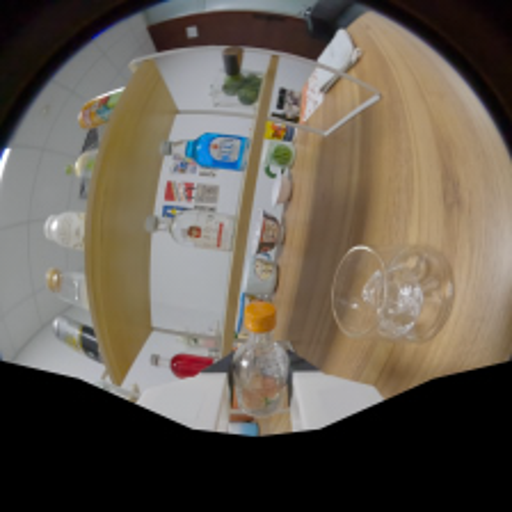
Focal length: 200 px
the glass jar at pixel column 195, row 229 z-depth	18.5 cm
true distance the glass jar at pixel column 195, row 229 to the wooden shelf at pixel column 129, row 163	15.0 cm
